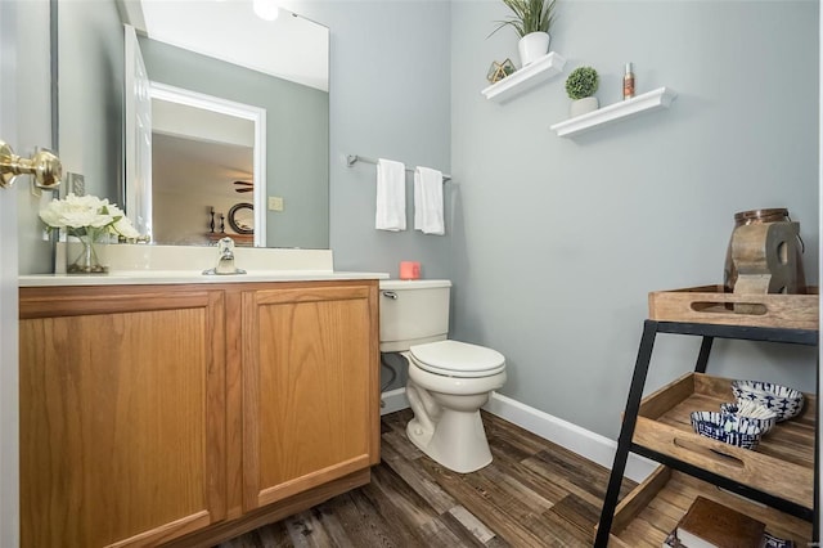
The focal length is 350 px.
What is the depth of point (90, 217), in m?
1.017
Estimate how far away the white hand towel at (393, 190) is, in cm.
186.3
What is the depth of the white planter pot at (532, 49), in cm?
159.2
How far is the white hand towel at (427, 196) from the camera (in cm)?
198.1
